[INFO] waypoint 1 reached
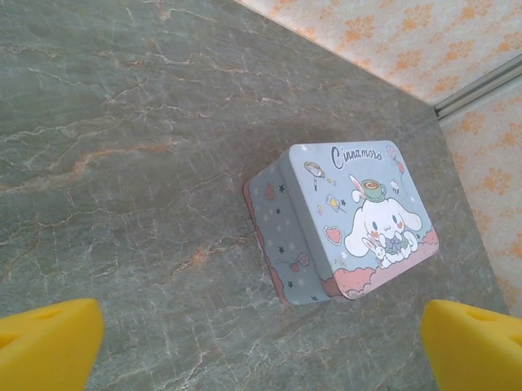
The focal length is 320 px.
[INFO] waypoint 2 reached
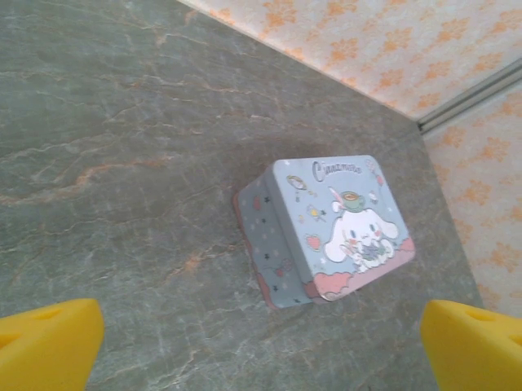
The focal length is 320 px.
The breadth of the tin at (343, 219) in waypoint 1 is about 128 millimeters.
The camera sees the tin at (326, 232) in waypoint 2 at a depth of 285 millimeters.
